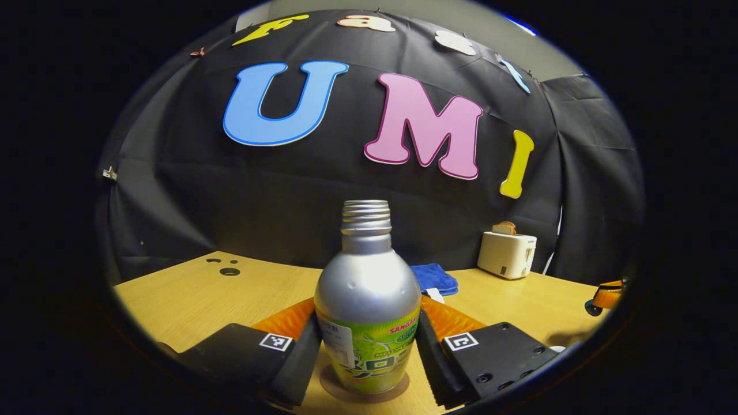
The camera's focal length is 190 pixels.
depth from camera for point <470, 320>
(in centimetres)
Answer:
7.9
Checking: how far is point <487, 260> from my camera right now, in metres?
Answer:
0.472
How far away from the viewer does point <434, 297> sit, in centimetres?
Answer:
29.9
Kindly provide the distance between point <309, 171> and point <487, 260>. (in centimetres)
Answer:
57.2
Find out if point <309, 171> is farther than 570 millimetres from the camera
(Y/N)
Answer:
N
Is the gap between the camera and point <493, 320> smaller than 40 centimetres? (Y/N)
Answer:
Y
